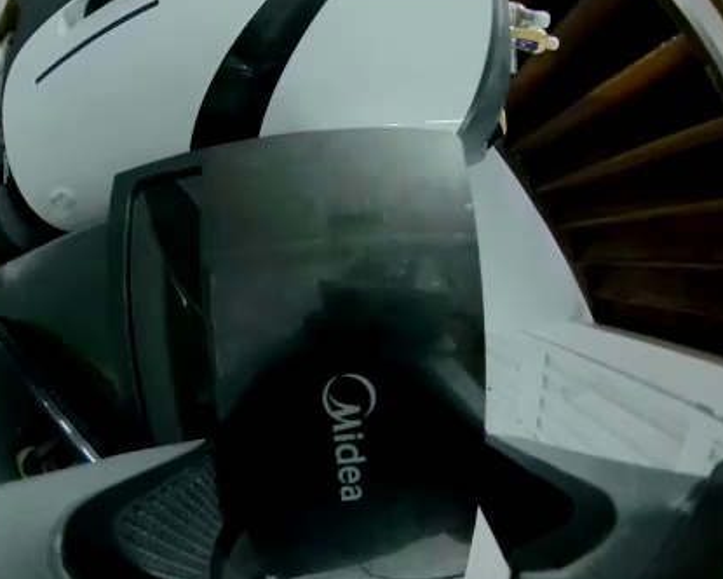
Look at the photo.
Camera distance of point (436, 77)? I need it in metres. Approximately 0.272 metres
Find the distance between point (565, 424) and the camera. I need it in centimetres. Approximately 193.0 centimetres
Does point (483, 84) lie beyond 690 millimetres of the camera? No
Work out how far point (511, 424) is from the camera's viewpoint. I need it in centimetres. Approximately 276.7 centimetres
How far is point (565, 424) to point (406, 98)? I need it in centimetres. Approximately 291.8 centimetres
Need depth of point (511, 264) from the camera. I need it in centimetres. Approximately 157.0 centimetres
